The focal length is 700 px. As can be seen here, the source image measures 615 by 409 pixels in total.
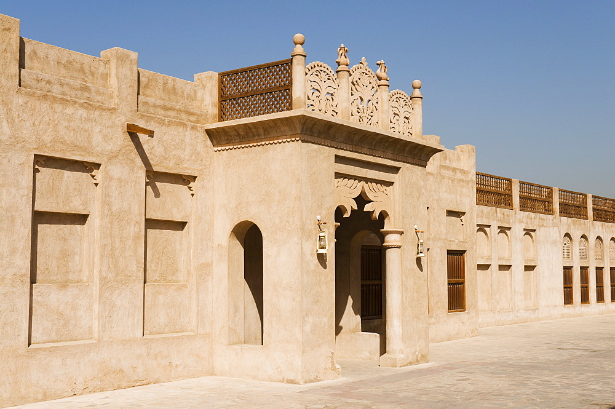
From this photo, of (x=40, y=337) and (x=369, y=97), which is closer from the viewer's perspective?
(x=40, y=337)

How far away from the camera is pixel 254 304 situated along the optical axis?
13.7 metres

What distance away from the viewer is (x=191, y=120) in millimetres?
12750

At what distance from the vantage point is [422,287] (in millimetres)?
14180

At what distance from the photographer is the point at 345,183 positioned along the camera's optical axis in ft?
42.2

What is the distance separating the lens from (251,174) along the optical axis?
12.4 meters

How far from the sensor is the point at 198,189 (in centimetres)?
1267

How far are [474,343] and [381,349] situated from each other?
16.0ft

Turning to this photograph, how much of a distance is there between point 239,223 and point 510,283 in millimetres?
14732

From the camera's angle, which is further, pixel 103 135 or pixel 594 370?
pixel 594 370

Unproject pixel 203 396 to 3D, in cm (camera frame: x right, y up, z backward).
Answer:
(-156, -287, -1045)

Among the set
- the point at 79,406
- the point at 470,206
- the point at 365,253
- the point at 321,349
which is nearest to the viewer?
the point at 79,406

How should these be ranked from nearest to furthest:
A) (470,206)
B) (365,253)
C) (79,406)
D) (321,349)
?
(79,406) < (321,349) < (365,253) < (470,206)

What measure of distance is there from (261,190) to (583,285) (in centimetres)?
2197

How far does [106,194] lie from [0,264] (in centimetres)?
203

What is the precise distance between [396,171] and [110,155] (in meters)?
5.73

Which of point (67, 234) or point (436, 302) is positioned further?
point (436, 302)

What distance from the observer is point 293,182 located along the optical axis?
11.8 meters

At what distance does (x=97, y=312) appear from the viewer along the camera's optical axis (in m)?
10.8

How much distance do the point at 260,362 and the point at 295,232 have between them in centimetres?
231

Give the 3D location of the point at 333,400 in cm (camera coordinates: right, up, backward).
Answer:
(37, -282, -1004)

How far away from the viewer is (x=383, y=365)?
13.5 m

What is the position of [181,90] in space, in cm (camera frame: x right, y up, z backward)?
(-229, 207, -1271)
